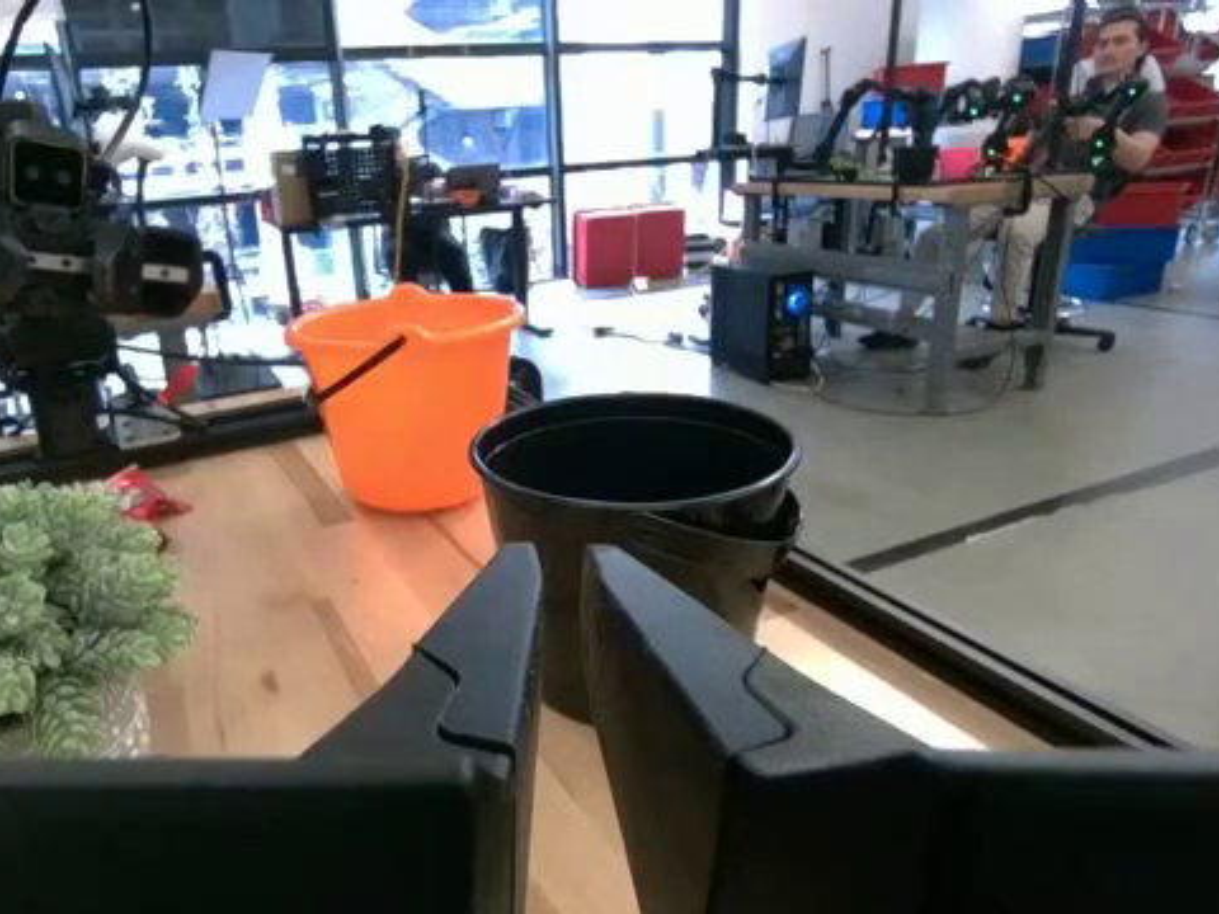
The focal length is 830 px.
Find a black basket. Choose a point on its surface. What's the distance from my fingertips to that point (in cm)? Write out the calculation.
Where the fingertips would meet: pixel (581, 591), depth ≈ 10.9 cm
Black basket: pixel (349, 161), depth ≈ 340.5 cm
Ahead = object depth - fingertip depth = 340.5 - 10.9 = 329.6 cm
Right of the fingertips ≈ -63.7 cm
Down from the fingertips ≈ -121.1 cm
Total distance = √(ahead² + right² + down²) = √(329.6² + (-63.7)² + (-121.1)²) = 356.9 cm
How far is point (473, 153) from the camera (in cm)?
383.3
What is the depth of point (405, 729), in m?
0.061
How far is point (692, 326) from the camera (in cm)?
350.0
